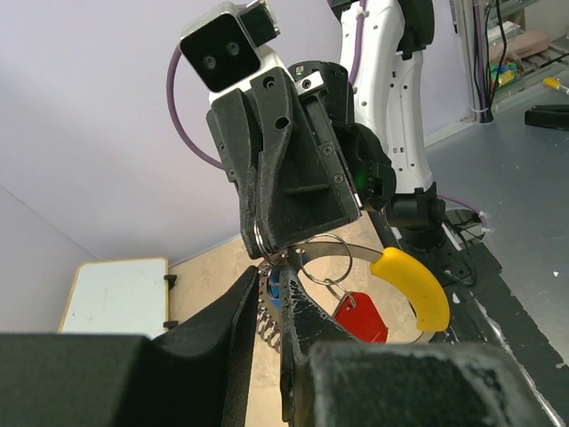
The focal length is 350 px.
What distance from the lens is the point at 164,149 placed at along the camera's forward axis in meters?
0.770

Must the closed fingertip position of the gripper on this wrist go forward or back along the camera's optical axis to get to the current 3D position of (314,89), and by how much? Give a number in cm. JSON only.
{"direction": "forward", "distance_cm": 6.6}

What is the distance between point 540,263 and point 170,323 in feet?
2.258

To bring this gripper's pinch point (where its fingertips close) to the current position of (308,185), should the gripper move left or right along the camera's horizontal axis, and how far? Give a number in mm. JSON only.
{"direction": "right", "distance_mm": 19}

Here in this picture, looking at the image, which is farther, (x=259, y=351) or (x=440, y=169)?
(x=440, y=169)

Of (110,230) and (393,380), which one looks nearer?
(393,380)

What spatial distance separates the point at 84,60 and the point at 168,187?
30.7cm

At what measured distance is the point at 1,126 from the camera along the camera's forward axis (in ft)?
2.283

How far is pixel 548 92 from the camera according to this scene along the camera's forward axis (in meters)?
0.746

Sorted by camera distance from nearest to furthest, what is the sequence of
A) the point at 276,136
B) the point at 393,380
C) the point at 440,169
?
the point at 393,380
the point at 276,136
the point at 440,169

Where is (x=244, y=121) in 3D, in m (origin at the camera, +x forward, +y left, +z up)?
(0.200, 0.026, 0.055)

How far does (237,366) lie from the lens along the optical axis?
0.081 m

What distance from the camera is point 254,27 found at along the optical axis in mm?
219

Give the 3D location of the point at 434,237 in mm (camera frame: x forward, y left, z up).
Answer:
(582, -245, -35)

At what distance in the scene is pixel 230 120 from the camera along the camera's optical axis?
0.204 m

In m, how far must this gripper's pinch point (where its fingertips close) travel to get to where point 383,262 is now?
0.052

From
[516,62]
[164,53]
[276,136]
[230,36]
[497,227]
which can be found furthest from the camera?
[516,62]

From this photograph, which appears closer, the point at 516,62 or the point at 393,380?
the point at 393,380

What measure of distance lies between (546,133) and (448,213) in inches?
10.39

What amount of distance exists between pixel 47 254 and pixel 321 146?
0.855 metres

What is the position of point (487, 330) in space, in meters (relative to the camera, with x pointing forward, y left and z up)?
(0.490, -0.284, -0.163)

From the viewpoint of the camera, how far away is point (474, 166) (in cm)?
69.9

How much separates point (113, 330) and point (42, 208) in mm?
364

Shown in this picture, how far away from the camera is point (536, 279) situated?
50.4 cm

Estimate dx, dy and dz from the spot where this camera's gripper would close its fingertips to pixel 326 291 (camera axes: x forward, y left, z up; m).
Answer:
(0.508, -0.080, -0.117)

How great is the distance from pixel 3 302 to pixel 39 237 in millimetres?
182

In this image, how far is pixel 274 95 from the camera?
0.197 m
